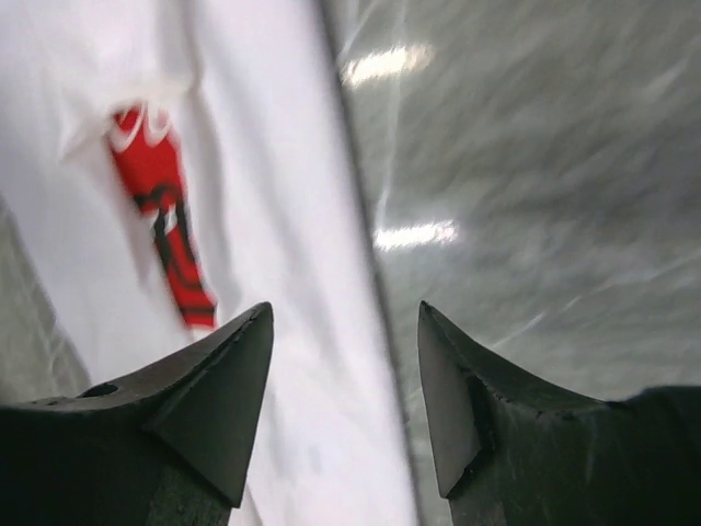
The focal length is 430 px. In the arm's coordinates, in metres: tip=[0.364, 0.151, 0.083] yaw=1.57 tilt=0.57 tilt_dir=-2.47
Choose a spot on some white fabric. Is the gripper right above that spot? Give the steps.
White fabric: at (239, 73)
Spot straight below the gripper: (403, 242)
Offset right in the picture ≈ -0.080 m
Offset up in the picture ≈ 0.075 m
Picture right, in the arm's axes = (cos(yaw), sin(yaw)) = (cos(1.57), sin(1.57)) = (0.001, 1.000)
Picture up, in the arm's axes = (-sin(yaw), cos(yaw)) = (-1.000, 0.001)
Move = offset right × picture right + offset up × picture up = -0.080 × (0.001, 1.000) + 0.075 × (-1.000, 0.001) = (-0.075, -0.080) m
Goal = tip + move = (0.364, 0.151) + (-0.075, -0.080) = (0.289, 0.071) m
Length of the move = √((-0.075)² + (-0.080)²) = 0.110 m
Lined up (within 0.02 m)? 0.110 ≥ 0.02, so no
